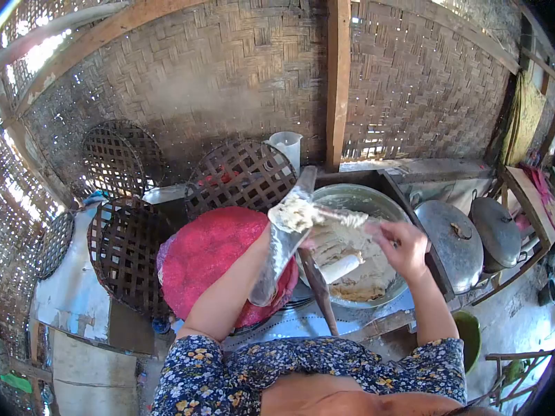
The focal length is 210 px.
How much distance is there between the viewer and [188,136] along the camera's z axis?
2.355 ft

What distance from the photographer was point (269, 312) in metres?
0.421

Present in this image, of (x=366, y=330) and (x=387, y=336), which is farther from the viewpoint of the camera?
(x=387, y=336)

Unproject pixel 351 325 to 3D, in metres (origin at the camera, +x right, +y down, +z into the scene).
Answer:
(0.234, 0.364, 0.560)

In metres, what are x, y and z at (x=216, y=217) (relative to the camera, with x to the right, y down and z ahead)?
(-0.176, 0.029, 0.602)

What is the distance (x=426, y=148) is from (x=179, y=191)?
124.7cm

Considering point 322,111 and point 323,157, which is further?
point 323,157

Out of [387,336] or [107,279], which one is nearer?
[107,279]

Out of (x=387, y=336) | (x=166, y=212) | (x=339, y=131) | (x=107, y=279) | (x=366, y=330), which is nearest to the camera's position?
(x=107, y=279)

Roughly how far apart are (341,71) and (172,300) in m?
0.777

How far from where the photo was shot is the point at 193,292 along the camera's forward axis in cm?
45.6

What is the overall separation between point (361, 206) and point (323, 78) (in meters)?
0.479

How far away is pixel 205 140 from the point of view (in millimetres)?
748

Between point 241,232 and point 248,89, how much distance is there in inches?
17.61

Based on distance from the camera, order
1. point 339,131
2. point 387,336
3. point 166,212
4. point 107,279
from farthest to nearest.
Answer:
point 387,336, point 166,212, point 339,131, point 107,279

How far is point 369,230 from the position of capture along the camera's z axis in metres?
0.347

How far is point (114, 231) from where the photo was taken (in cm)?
50.3

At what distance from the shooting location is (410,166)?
2.953ft

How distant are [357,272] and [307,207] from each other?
41.8cm

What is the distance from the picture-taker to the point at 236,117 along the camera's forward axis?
690 millimetres

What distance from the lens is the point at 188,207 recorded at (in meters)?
0.714

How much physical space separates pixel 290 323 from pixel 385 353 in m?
0.965

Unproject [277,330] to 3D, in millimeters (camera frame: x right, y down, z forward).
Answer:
(3, 375, 576)
